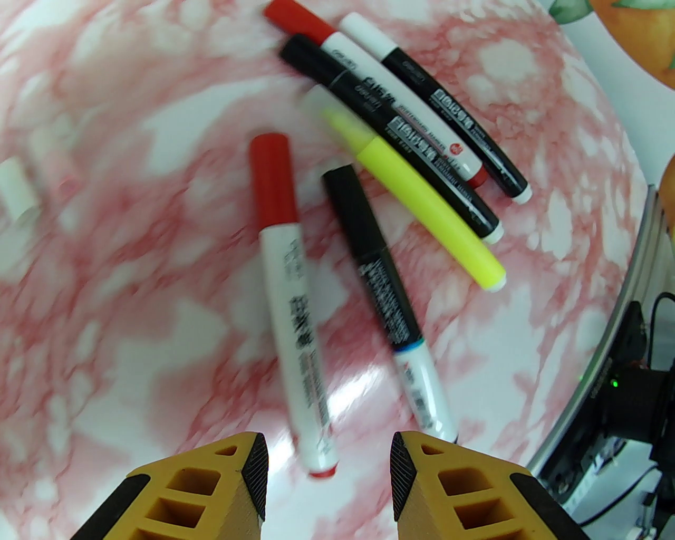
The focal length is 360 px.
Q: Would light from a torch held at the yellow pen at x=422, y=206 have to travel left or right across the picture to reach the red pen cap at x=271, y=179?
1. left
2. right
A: 1
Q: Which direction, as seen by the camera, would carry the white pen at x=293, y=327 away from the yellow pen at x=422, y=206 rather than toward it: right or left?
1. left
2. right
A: 1
